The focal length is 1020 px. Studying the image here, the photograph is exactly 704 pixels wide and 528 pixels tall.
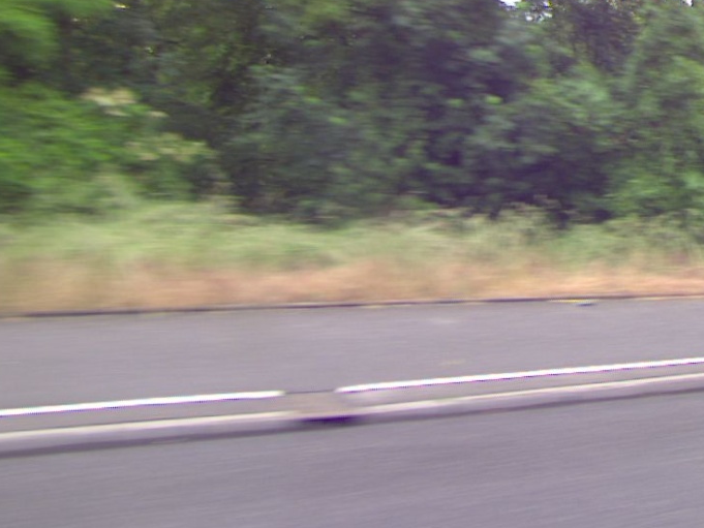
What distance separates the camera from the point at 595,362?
7922 millimetres

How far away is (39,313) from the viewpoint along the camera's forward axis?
29.9ft

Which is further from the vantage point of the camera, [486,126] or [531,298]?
[486,126]

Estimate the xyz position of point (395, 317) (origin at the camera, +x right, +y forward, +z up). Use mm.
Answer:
(409, 9190, -459)

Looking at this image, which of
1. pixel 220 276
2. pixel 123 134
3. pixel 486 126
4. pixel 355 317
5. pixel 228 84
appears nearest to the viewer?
pixel 355 317

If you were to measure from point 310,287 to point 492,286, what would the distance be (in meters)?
1.91

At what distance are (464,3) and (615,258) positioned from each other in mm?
4447

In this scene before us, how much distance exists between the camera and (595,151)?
14.9m

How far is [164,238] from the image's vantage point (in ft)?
34.4

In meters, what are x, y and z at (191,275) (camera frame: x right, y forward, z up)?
(-1.43, 9.92, -0.09)

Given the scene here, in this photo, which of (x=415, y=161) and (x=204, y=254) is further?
(x=415, y=161)

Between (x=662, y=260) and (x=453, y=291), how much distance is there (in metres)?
3.79

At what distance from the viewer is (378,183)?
14741 millimetres

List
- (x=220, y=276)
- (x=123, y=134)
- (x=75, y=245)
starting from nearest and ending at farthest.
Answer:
(x=220, y=276), (x=75, y=245), (x=123, y=134)

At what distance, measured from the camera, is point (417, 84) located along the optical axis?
14.6 metres

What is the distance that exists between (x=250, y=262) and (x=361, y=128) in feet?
15.2

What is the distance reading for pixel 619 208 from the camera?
14401mm

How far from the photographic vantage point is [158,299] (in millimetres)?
9611

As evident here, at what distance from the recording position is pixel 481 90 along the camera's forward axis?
46.4 feet

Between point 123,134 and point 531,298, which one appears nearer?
point 531,298

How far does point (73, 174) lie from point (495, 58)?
19.0ft

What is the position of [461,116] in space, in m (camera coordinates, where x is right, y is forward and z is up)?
(1.58, 14.49, 2.03)

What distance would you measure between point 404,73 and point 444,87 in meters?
1.06
